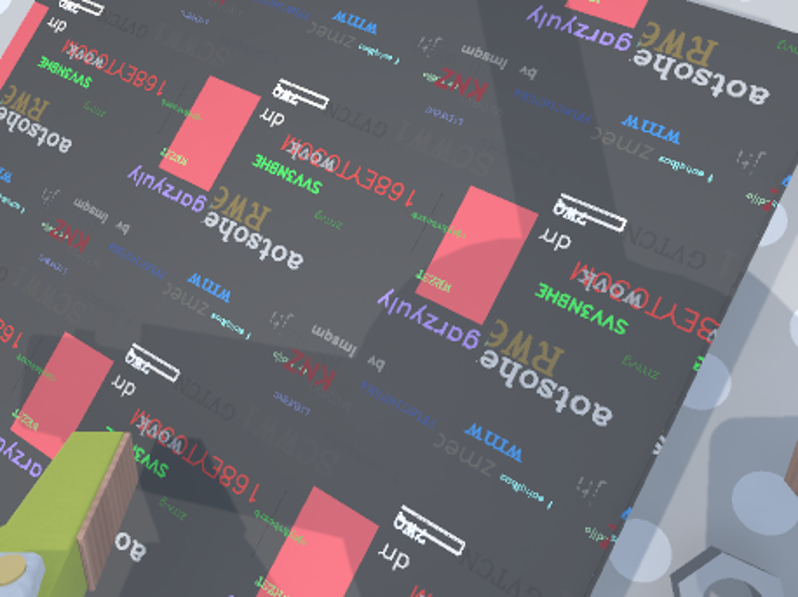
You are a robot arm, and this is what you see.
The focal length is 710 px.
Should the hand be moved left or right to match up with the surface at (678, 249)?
Right.
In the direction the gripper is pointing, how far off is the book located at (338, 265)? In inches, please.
~1.0 in.
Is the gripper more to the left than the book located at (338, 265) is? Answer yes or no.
No.
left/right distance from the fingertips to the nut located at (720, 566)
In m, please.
Right 0.045 m.
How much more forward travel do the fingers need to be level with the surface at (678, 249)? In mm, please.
~13 mm.
